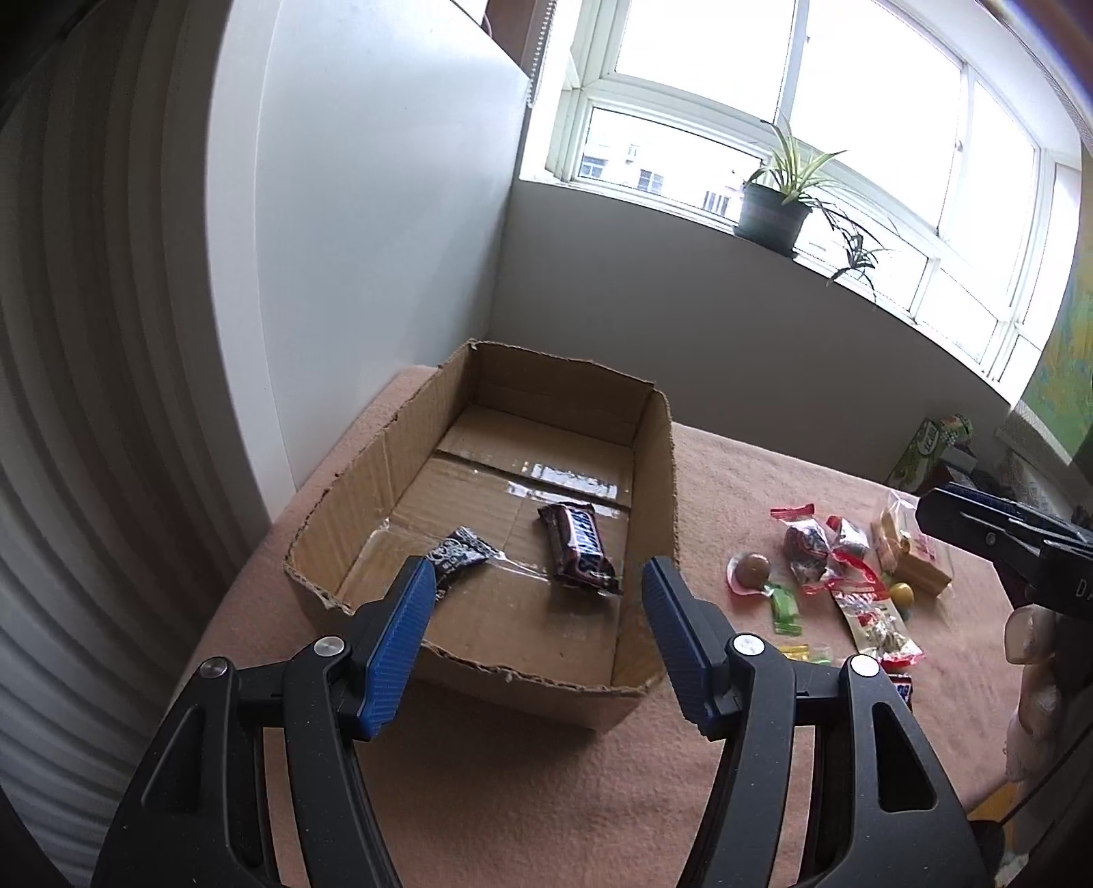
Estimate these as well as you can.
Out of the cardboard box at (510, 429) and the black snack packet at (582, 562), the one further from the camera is the cardboard box.
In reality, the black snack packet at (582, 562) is 2.9 centimetres wide.
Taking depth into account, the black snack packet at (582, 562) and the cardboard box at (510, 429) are 14.9 centimetres apart.
